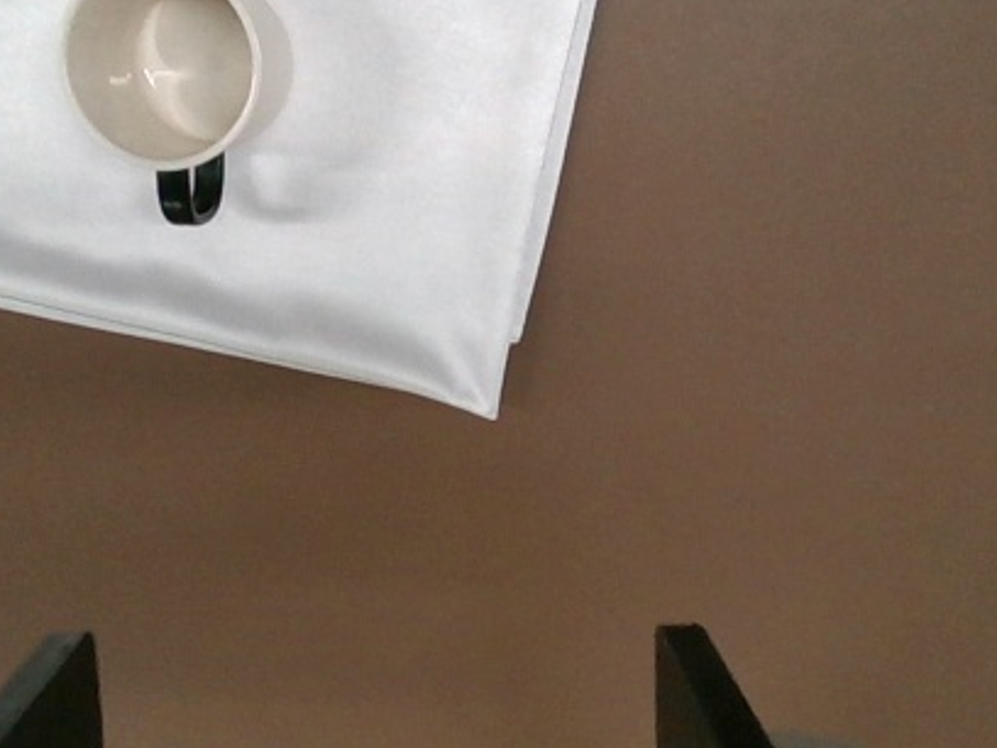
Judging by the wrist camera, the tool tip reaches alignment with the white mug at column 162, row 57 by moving up.
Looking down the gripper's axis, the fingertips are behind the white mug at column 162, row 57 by 36.5 centimetres.
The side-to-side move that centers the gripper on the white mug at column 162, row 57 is 13.7 centimetres to the left.
